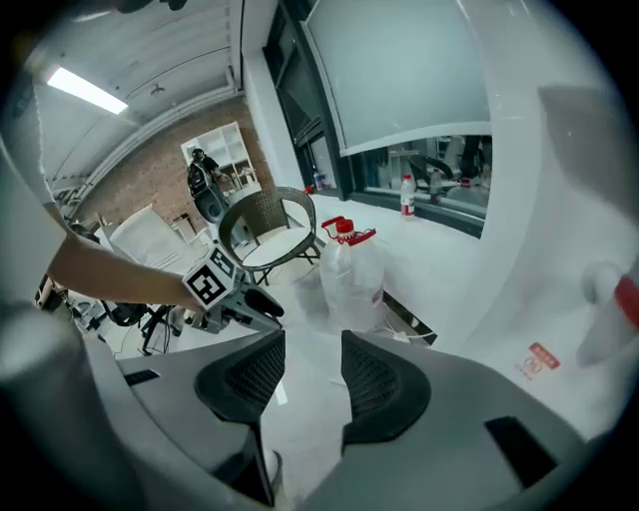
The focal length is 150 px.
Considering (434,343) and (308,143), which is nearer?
(434,343)

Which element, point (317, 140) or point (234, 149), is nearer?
point (317, 140)

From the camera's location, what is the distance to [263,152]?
2.32m

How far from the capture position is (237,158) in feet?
6.79

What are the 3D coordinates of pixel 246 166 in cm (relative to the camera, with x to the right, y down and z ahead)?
(-123.8, -150.8, 218.6)

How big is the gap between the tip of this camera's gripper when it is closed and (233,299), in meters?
0.21

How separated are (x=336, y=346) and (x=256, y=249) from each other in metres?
0.69

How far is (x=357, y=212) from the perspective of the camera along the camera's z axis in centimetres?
97.2

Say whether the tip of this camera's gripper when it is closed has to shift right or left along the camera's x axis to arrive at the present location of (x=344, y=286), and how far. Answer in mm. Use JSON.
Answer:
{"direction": "right", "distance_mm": 96}

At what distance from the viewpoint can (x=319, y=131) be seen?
1089mm

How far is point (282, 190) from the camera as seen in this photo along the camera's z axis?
875 mm

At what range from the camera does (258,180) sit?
98.49 inches

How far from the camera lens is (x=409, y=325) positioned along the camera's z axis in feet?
2.02

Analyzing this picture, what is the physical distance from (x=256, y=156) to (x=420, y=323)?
3144 millimetres

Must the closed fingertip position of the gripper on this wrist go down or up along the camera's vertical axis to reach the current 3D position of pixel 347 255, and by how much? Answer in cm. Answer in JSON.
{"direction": "up", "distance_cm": 5.1}

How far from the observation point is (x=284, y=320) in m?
0.86

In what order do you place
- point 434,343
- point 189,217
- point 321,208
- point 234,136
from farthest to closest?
point 189,217 > point 234,136 > point 321,208 > point 434,343

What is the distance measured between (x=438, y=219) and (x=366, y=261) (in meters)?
0.47

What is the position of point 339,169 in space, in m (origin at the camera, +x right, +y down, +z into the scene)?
(0.159, -0.673, 1.079)

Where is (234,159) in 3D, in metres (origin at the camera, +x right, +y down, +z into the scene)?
(-1.411, -1.593, 2.054)

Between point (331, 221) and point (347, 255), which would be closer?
point (347, 255)

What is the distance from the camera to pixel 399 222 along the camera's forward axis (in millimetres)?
714

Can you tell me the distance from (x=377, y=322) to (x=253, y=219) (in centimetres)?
91.6

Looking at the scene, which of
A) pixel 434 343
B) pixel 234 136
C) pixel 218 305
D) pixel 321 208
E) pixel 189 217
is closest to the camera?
pixel 218 305

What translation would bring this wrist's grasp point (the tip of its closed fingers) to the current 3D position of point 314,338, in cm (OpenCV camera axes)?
(-2.2, 38.5, 62.8)

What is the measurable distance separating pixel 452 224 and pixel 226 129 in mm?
3113

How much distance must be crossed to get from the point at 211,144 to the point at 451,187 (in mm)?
3064
